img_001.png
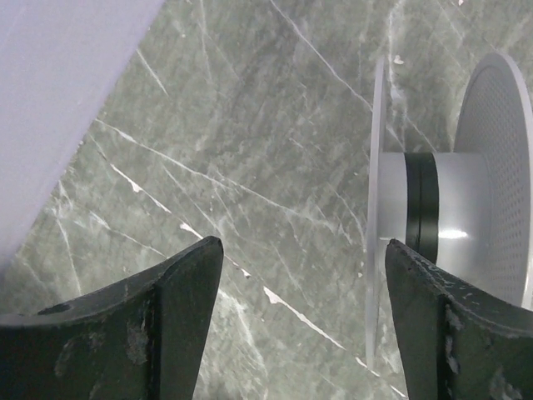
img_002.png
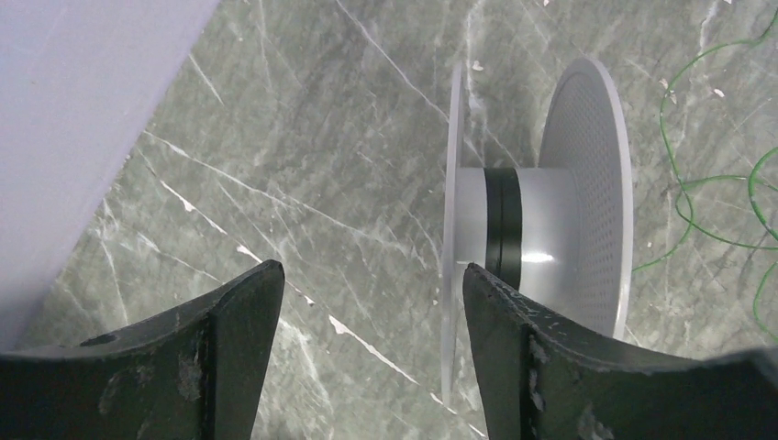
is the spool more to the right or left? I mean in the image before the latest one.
Right

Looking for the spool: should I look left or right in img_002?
Right

